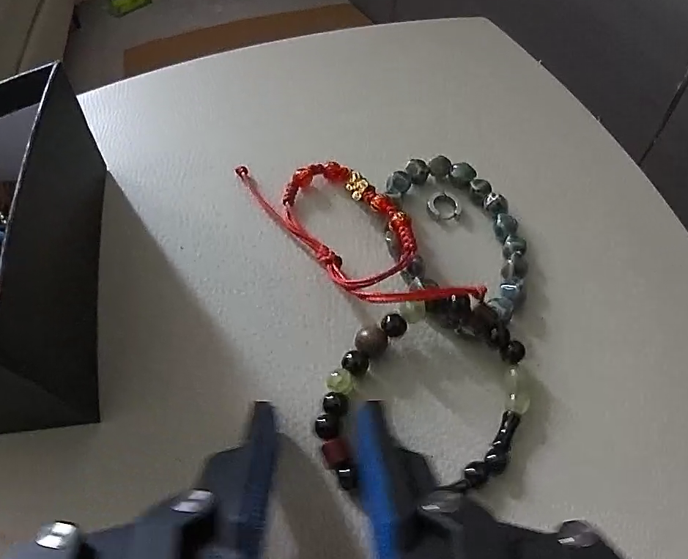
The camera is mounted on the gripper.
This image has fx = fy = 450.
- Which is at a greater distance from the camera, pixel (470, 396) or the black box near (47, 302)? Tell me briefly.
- Pixel (470, 396) sits farther back.
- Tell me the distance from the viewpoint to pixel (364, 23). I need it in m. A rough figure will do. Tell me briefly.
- The camera is 1.11 m from pixel (364, 23).
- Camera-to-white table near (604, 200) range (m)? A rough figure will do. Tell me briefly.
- Depth: 0.18 m.
